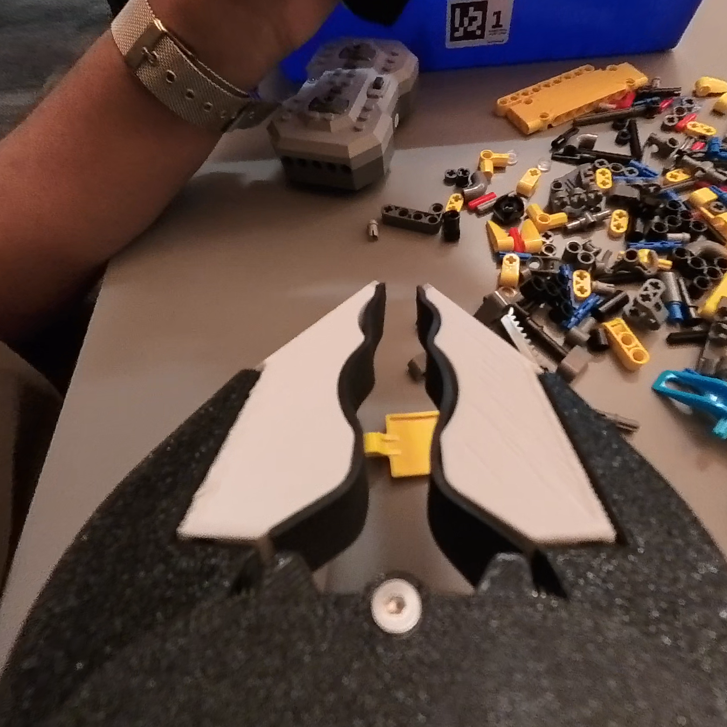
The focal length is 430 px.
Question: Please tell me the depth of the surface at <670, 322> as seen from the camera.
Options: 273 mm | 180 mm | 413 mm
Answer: 180 mm

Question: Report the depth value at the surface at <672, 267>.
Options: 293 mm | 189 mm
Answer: 189 mm

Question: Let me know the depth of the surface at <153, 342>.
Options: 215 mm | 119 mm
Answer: 215 mm

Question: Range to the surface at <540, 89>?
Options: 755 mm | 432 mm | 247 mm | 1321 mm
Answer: 247 mm

